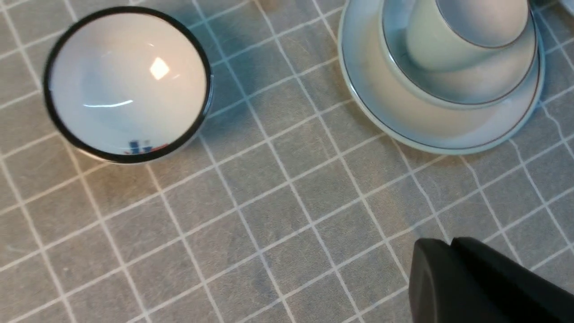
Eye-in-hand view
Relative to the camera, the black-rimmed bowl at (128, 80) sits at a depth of 30.7 cm.
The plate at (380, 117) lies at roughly 33.4 cm from the camera.
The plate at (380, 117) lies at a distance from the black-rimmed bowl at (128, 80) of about 20.0 cm.
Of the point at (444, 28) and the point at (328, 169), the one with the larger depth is the point at (328, 169).
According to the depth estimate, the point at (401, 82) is 30.9 cm from the camera.
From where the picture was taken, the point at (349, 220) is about 33.3 cm away.
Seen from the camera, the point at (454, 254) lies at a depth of 10.5 cm.
